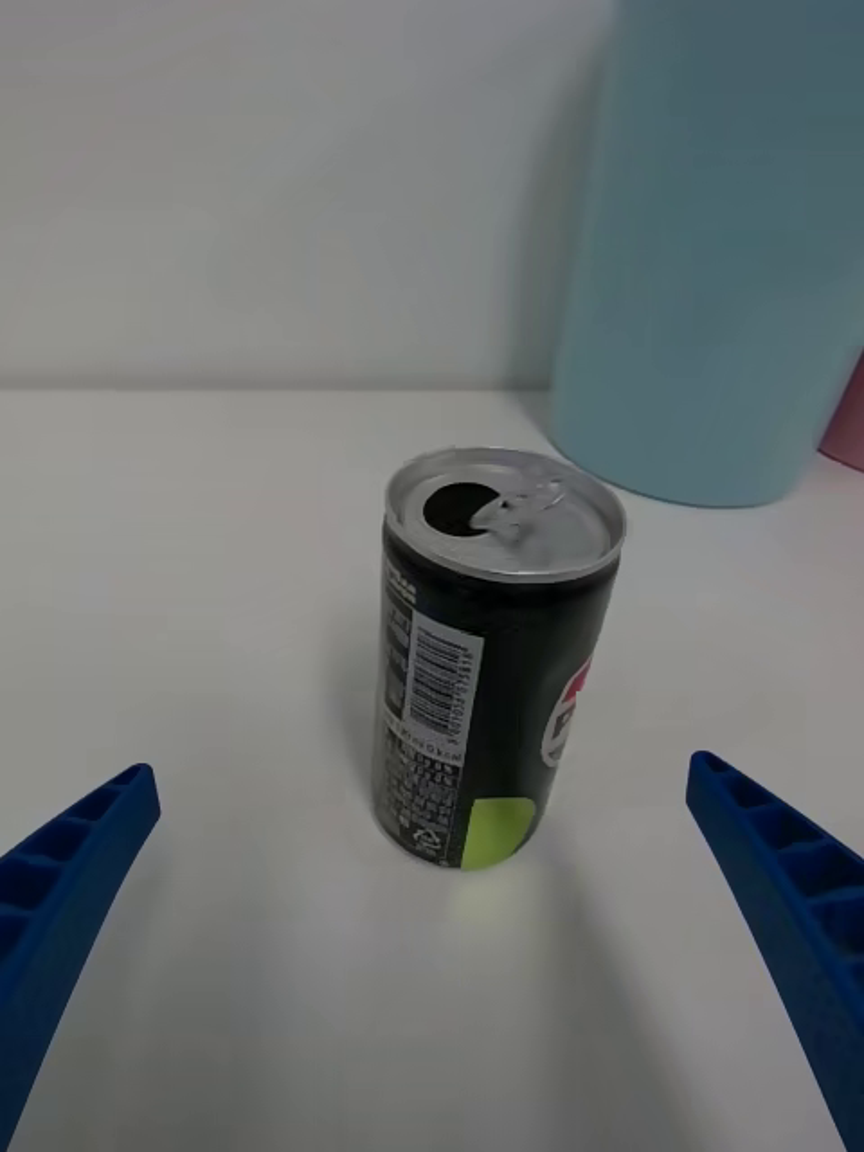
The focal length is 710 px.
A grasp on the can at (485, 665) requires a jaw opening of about 4.8 centimetres.
